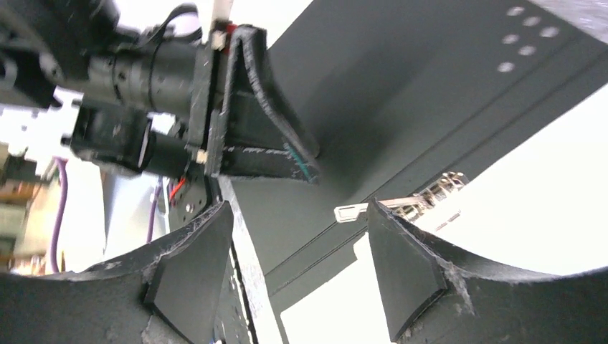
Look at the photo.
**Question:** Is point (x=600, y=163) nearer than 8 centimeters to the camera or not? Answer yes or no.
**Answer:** No

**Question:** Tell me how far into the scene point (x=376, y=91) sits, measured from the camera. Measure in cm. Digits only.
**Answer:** 27.4

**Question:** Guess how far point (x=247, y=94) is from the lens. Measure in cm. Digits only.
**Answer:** 20.6

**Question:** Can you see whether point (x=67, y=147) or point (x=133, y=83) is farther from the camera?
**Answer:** point (x=67, y=147)

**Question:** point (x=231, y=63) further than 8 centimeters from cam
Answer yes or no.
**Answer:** Yes

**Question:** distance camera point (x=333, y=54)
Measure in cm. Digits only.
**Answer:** 32.2

